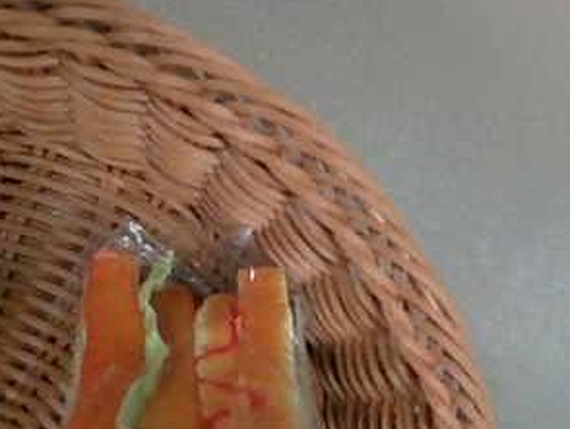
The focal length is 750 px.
- measured depth of the spot at (411, 152): 0.234 meters
- measured depth of the spot at (150, 28): 0.172 meters
- measured depth of the spot at (491, 150): 0.238 meters
- measured depth of the spot at (8, 117): 0.195 meters
- measured depth of the spot at (520, 414): 0.248 meters
- measured depth of the spot at (431, 389): 0.188 meters
